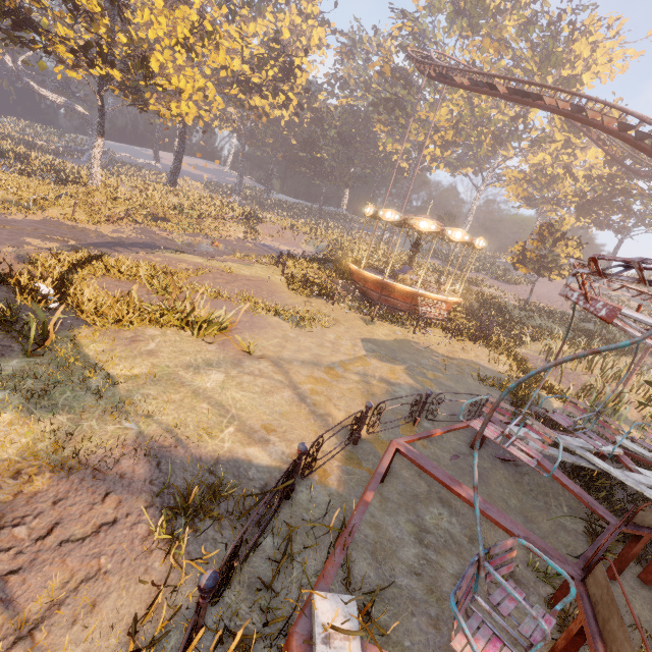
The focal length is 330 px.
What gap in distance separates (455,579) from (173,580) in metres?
3.44

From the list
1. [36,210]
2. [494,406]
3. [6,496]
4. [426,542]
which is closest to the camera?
[494,406]

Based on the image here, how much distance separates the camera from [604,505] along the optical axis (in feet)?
23.5

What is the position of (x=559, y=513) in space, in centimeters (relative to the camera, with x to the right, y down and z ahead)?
(481, 387, 671)

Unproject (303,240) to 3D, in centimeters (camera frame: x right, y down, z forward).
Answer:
(-260, -965, 3700)

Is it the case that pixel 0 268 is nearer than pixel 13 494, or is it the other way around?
pixel 13 494

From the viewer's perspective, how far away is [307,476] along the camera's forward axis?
5109mm

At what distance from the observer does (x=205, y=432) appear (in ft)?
17.7

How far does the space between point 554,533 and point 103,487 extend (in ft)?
25.2

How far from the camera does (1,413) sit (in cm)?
465

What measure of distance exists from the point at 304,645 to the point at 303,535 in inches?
73.2

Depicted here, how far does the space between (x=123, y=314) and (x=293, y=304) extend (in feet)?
23.7

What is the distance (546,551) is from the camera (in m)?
4.08

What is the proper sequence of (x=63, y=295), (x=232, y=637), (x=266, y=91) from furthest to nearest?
(x=266, y=91)
(x=63, y=295)
(x=232, y=637)

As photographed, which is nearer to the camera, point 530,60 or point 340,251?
point 340,251

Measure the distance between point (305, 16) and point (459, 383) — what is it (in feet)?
230

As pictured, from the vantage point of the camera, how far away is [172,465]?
4.53m

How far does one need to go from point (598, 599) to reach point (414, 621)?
1942 mm

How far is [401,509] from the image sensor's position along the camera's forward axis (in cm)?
522

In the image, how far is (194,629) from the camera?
2.64m

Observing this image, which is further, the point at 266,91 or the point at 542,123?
the point at 542,123

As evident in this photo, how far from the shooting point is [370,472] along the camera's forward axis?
5867mm

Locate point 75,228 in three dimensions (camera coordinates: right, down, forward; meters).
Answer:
(-13.32, -5.18, 17.36)
